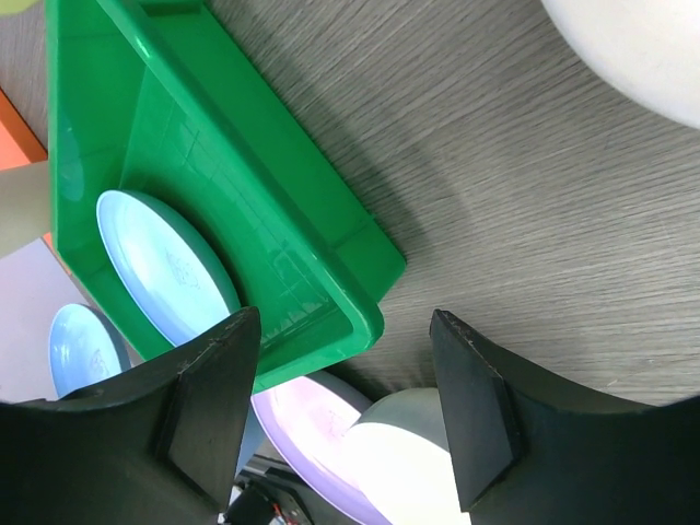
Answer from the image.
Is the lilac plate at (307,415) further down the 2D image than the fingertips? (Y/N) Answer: Y.
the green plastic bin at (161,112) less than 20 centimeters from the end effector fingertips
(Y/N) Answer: N
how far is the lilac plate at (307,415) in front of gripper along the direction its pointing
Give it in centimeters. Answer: Roughly 7.3 centimeters.
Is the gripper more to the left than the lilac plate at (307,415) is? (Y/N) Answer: N
